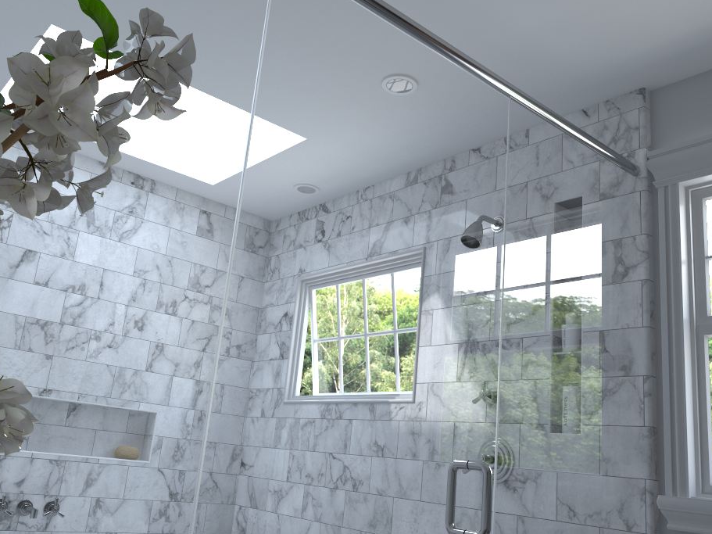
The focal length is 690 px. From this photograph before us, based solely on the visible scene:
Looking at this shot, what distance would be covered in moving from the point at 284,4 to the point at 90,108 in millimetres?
5210

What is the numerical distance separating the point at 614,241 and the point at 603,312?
72 cm

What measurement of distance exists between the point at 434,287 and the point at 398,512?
5.91 ft

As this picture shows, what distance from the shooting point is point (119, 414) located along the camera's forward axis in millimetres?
5100

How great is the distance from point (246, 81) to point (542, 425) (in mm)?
3482

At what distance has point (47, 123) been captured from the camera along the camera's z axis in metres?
0.68

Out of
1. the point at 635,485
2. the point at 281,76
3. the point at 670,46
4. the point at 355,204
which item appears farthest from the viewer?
the point at 355,204

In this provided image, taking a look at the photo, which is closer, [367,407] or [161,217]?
[367,407]

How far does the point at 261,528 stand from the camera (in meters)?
4.76

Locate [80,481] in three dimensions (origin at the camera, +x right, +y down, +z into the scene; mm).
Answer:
(-1866, 1453, 4657)

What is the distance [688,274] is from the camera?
2.30 m

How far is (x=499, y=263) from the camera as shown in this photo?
552 cm

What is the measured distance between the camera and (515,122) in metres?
6.20

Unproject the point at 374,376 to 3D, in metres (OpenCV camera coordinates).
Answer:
(0.14, 0.83, 5.27)

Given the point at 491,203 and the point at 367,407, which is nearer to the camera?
the point at 367,407

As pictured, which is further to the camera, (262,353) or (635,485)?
(262,353)

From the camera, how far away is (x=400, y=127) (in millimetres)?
5963

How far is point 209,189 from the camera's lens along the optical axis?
20.3ft

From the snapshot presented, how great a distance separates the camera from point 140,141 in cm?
602

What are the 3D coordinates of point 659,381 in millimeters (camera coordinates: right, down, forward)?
(984, 373, 2265)

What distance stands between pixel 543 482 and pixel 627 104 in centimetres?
271

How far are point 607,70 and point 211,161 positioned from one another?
439cm

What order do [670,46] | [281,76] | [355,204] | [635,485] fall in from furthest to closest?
[355,204]
[281,76]
[635,485]
[670,46]
